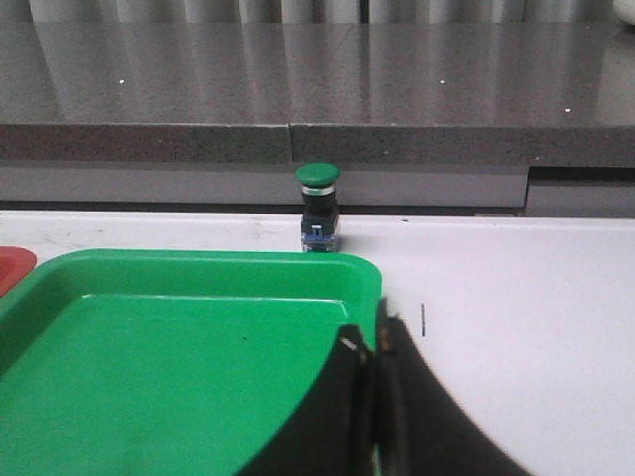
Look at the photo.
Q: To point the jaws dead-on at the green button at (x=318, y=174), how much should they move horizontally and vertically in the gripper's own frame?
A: left 1.7 inches, down 2.5 inches
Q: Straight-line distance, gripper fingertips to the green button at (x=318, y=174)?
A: 14.0 inches
